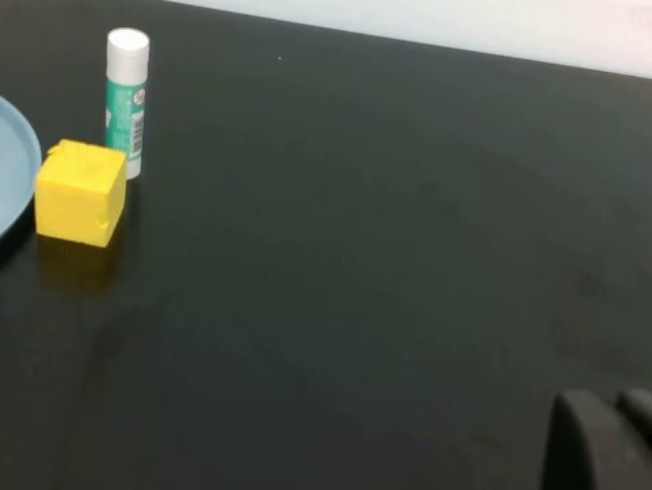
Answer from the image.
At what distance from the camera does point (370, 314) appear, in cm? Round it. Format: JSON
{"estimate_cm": 39}

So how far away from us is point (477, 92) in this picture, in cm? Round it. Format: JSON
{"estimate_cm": 56}

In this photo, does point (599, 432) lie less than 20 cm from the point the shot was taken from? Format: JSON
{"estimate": true}

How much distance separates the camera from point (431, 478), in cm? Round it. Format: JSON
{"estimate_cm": 33}

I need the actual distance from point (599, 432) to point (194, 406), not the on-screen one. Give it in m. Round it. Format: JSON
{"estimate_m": 0.25}

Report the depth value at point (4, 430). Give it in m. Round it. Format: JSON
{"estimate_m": 0.30}

